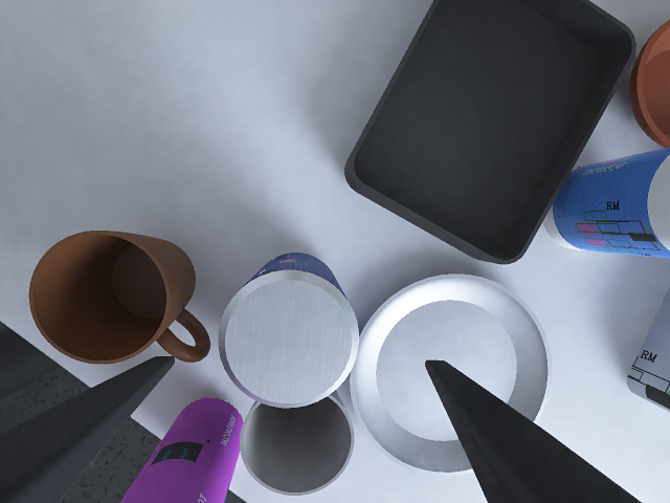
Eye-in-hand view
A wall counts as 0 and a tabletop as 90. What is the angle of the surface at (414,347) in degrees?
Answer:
about 90 deg
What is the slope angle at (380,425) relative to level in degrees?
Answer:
about 30 deg
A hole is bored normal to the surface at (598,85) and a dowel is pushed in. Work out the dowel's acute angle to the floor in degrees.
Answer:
about 1 deg
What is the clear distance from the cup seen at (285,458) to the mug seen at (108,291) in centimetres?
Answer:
about 4.2 cm
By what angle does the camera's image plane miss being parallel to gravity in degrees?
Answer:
about 84 deg
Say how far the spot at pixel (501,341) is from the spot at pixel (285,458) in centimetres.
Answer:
about 18.9 cm
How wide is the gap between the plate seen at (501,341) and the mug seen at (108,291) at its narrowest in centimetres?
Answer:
about 10.3 cm
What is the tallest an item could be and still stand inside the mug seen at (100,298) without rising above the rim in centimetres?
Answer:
about 7.2 cm
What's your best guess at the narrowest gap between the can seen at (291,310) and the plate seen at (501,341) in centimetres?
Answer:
about 2.3 cm
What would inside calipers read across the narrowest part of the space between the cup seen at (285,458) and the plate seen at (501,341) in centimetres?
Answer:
about 1.6 cm
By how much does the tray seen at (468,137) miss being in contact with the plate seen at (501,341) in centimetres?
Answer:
about 1.2 cm
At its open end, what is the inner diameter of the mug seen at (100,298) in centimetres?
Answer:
about 7.1 cm
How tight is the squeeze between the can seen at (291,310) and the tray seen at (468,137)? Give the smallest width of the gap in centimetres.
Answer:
about 5.9 cm
